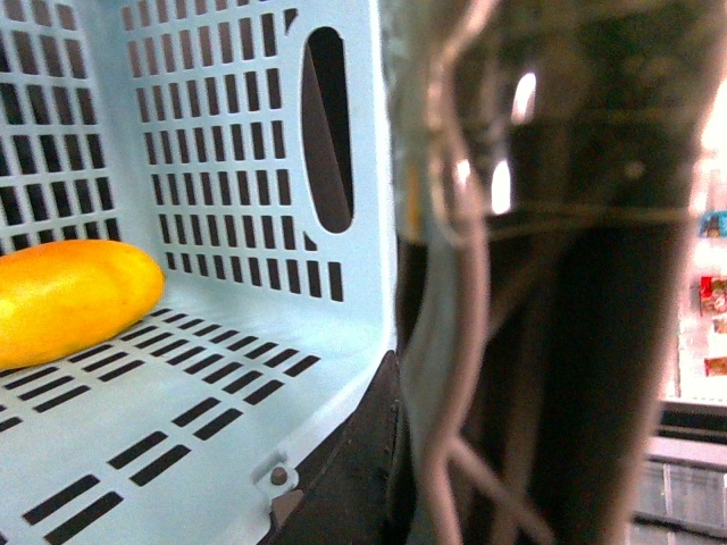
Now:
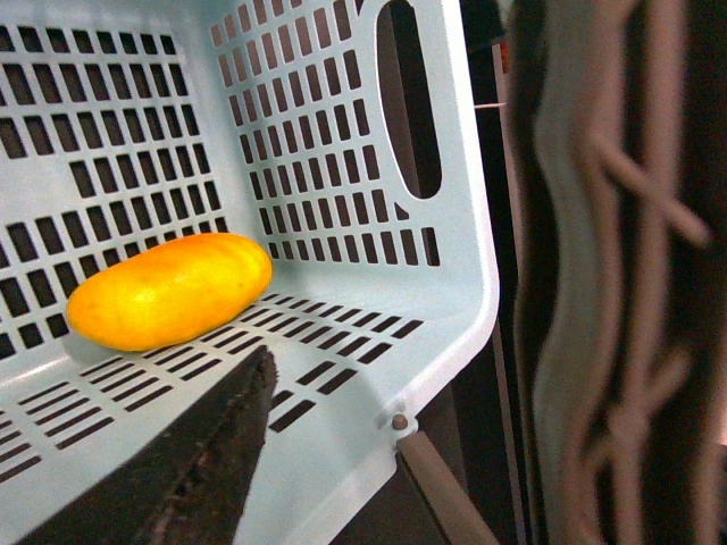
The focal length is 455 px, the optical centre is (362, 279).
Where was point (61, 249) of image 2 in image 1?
out of view
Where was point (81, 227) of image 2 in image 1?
out of view
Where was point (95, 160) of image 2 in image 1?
out of view
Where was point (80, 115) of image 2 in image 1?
out of view
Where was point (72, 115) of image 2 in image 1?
out of view
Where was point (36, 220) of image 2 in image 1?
out of view
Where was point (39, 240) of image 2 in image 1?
out of view
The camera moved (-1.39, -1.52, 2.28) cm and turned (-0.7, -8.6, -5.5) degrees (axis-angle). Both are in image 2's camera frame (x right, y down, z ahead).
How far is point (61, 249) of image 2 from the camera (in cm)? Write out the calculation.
Match in image 1: out of view, so can't triangulate
Depth ~ 26.4 cm
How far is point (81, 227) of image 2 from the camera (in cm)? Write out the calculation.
Match in image 1: out of view, so can't triangulate
Depth ~ 27.1 cm
